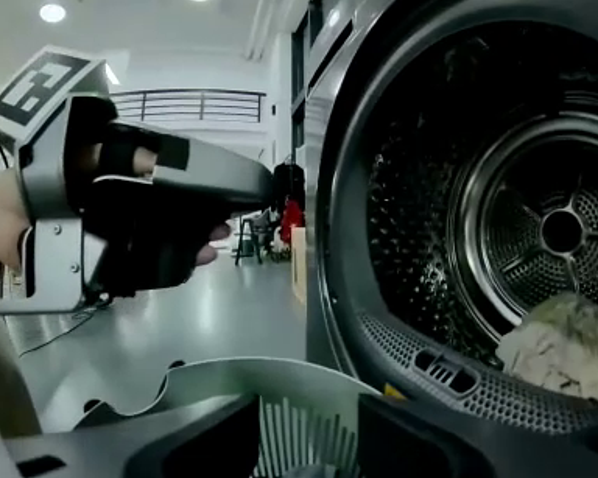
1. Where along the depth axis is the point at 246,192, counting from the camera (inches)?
5.2 inches from the camera.
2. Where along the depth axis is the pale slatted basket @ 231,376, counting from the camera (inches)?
Somewhere near 11.4 inches.
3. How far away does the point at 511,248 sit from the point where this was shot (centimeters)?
That's 45.8 centimeters.
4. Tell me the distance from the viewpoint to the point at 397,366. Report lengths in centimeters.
Maybe 23.2 centimeters.
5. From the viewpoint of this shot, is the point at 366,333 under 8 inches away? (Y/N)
N.
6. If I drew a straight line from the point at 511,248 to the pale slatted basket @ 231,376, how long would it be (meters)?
I'd say 0.668 meters.
